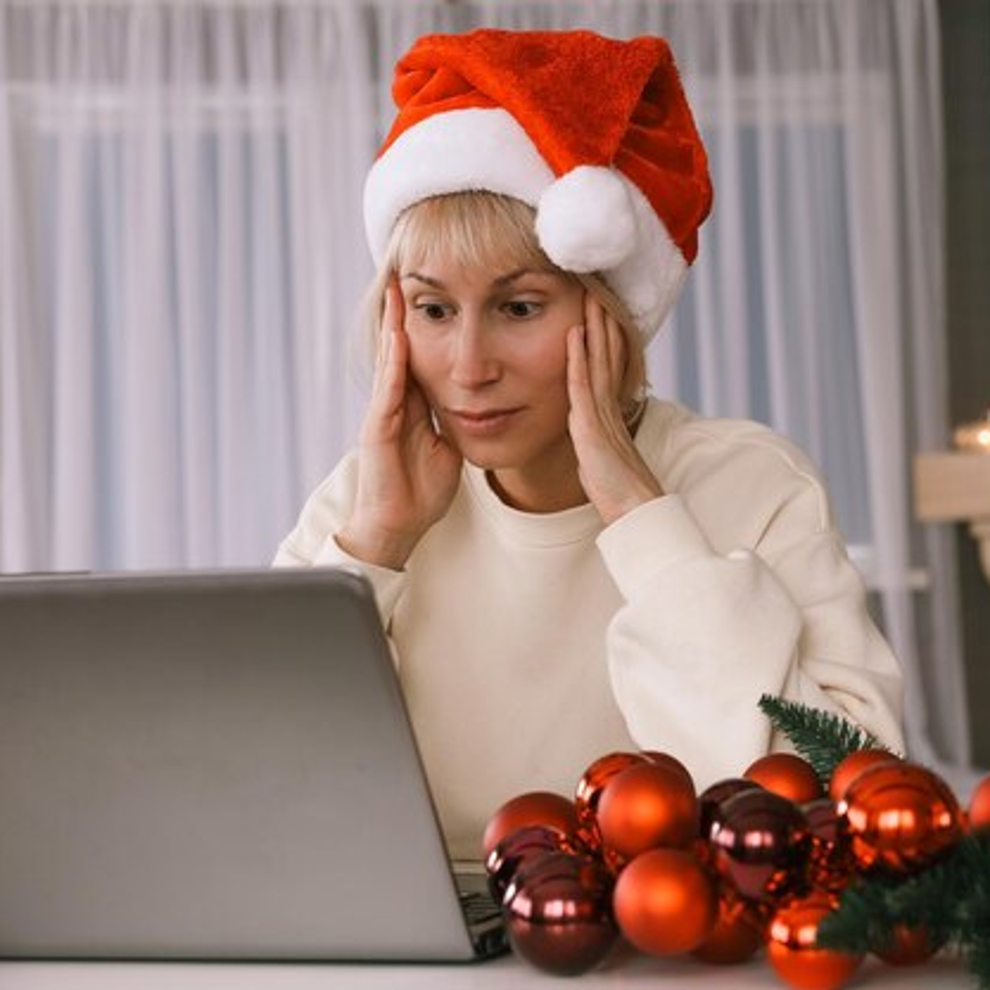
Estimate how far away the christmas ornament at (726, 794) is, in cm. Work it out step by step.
Edges: (700, 833), (756, 782)
Physical size ≈ 3.4 cm
Size in pixels = √((756 - 700)² + (833 - 782)²) = 76 px
Focal length ≈ 2010 px
Distance from the camera = focal length · physical size / size in pixels = 2010 · 3.4 / 76 = 89.9 cm
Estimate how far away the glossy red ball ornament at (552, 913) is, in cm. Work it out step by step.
Edges: (559, 850), (559, 976)
Physical size ≈ 5.2 cm
Size in pixels = 976 - 850 = 126 px
Distance from the camera = focal length · physical size / size in pixels = 2010 · 5.2 / 126 = 83.0 cm
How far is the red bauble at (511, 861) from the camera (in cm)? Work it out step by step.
Edges: (489, 889), (562, 833)
Physical size ≈ 4.1 cm
Size in pixels = √((562 - 489)² + (889 - 833)²) = 92 px
Distance from the camera = focal length · physical size / size in pixels = 2010 · 4.1 / 92 = 89.6 cm
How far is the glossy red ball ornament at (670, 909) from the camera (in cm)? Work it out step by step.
Edges: (664, 847), (664, 958)
Physical size ≈ 4.5 cm
Size in pixels = 958 - 847 = 111 px
Distance from the camera = focal length · physical size / size in pixels = 2010 · 4.5 / 111 = 81.5 cm
